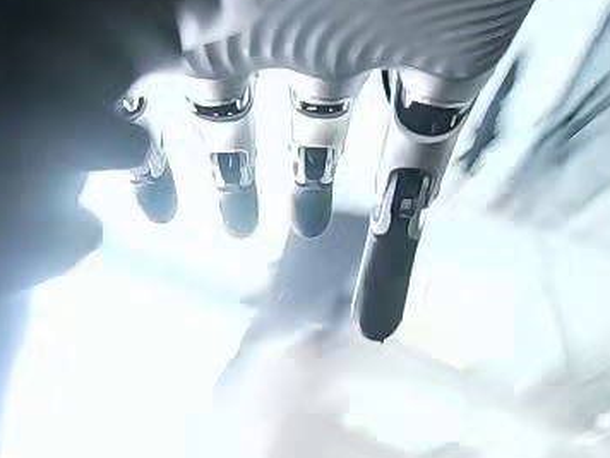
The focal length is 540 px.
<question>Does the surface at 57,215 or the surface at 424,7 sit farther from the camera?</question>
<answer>The surface at 424,7</answer>
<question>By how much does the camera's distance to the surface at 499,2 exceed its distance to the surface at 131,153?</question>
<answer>2.1 centimeters</answer>
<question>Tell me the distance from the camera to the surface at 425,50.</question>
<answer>9.6 centimeters</answer>
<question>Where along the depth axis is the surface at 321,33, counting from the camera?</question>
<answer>9.4 centimeters</answer>
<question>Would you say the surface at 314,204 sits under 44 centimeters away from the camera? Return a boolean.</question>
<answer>True</answer>
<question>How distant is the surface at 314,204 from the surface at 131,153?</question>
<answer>11.6 centimeters</answer>
